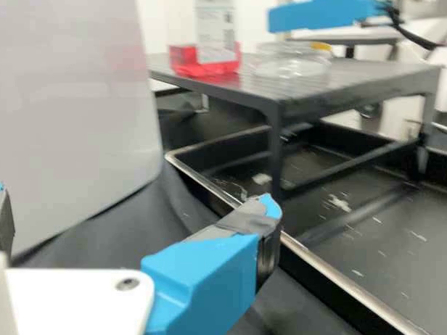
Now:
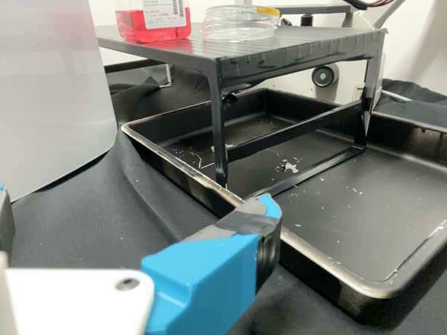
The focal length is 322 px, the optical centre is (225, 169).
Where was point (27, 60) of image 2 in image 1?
[85, 94]
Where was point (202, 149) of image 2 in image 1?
[244, 179]
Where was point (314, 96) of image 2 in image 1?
[359, 126]
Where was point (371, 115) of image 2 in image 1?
[428, 151]
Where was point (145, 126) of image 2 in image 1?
[191, 156]
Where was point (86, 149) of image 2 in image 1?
[132, 177]
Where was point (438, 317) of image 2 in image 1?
out of view
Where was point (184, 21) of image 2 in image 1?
[235, 56]
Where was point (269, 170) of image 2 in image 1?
[317, 206]
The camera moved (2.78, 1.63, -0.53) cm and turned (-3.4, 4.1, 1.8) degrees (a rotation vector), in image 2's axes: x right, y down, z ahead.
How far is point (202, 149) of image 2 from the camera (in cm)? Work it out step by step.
Match in image 1: (244, 179)
Lens distortion: small
Without the rotation = (244, 179) rotated by (3.4, -4.1, -1.8) degrees = (221, 160)
Shift in x = 221 - 202 = 19 px
Pixels from centre = 221 - 225 = -4 px
Depth = (focal length × move right - pixels from centre × move ahead) / shift = (322 × 2.78 - (-4) × (-0.53)) / 19 = (895.16 - 2.12) / 19 = 893.04 / 19 = 47.0 cm
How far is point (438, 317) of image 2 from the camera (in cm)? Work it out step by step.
Match in image 1: out of view, so can't triangulate
Depth by eye ≈ 21.9 cm
